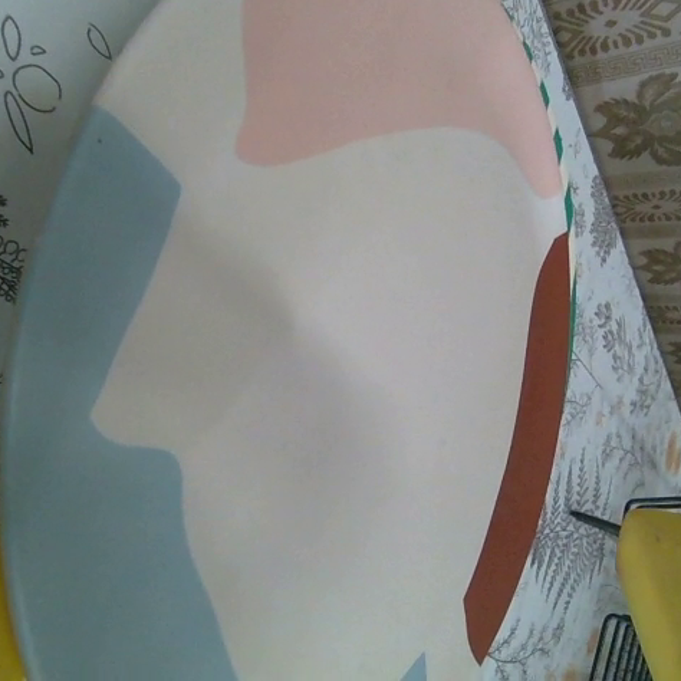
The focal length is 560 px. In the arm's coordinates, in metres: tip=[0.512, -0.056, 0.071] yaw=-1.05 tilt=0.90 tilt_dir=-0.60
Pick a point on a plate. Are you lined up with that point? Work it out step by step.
Plate: pixel (286, 380)
Where the gripper would land if it went straight down: (179, 480)
Error right in the image ≈ 0.035 m
Error up in the image ≈ 0.017 m
Image right, in the arm's axes = (cos(yaw), sin(yaw)) = (cos(-1.05), sin(-1.05)) = (0.498, -0.867)
Image up, in the arm's axes = (-sin(yaw), cos(yaw)) = (0.867, 0.498)
Move = error right * image right + error up * image up = 0.035 * (0.498, -0.867) + 0.017 * (0.867, 0.498) = (0.032, -0.022) m
New position = tip + move = (0.512, -0.056) + (0.032, -0.022) = (0.544, -0.078) m
Distance to move = sqrt(0.032^2 + (-0.022)^2) = 0.039 m
Lined up (within 0.02 m)? 0.039 >= 0.02, so no
